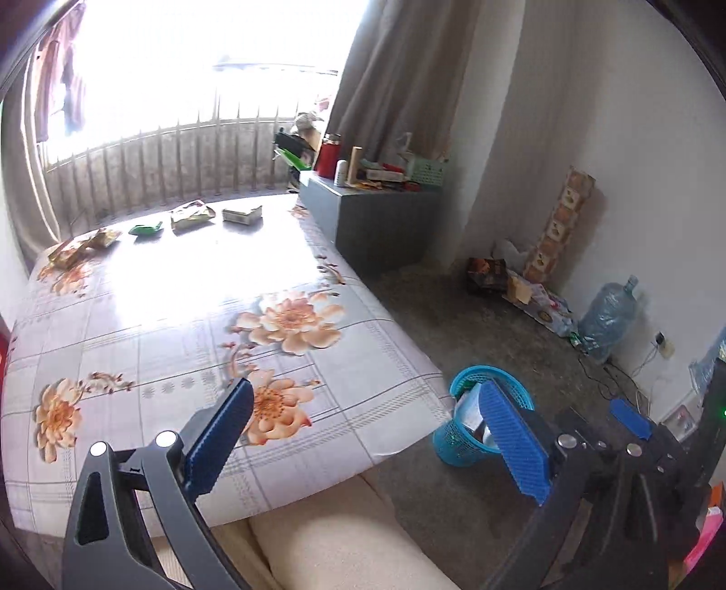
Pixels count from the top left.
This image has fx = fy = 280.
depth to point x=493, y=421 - 9.2 centimetres
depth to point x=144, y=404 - 20.3 centimetres
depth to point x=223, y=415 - 8.2 centimetres
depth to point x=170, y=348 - 26.3 centimetres
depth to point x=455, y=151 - 117.4 centimetres
